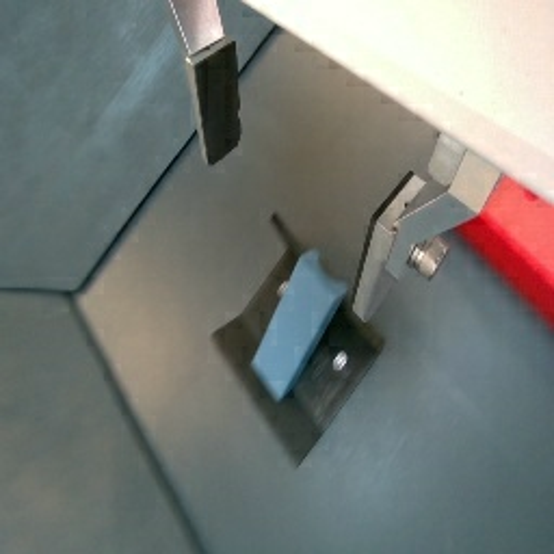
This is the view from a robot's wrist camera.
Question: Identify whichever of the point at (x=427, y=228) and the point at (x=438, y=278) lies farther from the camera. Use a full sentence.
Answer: Between the point at (x=427, y=228) and the point at (x=438, y=278), the one lying at greater depth is the point at (x=438, y=278).

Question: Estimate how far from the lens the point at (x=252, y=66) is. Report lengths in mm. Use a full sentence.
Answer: Along the camera's viewing axis, the point at (x=252, y=66) is 411 mm out.

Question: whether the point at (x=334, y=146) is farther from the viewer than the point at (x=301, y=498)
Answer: yep

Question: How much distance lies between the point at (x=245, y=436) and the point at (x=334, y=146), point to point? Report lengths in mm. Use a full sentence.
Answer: Between the point at (x=245, y=436) and the point at (x=334, y=146), the distance is 246 mm.

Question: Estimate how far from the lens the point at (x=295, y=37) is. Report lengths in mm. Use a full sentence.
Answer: The point at (x=295, y=37) lies at roughly 402 mm from the camera.

